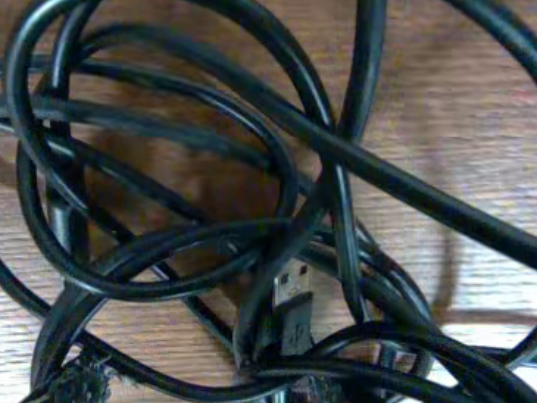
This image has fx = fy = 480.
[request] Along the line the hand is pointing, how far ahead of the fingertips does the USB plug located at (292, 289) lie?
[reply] 1.9 cm
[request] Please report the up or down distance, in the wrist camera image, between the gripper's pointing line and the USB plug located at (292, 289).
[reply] 0.9 cm up
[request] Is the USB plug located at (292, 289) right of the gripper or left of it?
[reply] right
